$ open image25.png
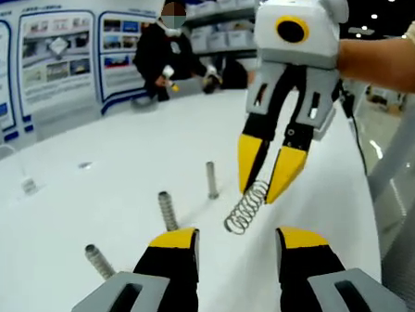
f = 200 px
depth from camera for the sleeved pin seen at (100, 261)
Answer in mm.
about 141 millimeters

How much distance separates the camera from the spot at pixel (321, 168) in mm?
about 327 millimeters

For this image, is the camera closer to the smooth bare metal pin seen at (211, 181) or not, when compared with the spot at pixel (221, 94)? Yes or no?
yes

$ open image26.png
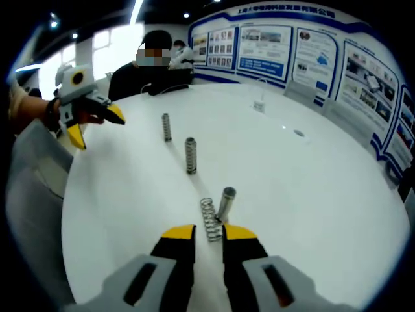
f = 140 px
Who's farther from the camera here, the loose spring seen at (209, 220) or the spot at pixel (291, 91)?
the spot at pixel (291, 91)

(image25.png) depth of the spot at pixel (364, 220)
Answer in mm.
about 188 millimeters

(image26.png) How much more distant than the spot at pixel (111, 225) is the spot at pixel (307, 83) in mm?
about 1226 millimeters

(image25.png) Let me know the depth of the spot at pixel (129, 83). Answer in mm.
about 2249 millimeters

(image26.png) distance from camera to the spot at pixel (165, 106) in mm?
about 432 millimeters

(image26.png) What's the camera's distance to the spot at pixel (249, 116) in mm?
about 395 millimeters

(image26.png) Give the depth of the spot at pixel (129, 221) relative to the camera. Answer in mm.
about 133 millimeters

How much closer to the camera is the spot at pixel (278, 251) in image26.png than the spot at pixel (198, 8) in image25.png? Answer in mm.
2199 millimeters

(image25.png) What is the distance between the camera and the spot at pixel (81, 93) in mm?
about 1770 millimeters

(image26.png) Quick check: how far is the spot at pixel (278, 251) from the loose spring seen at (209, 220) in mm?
about 92 millimeters

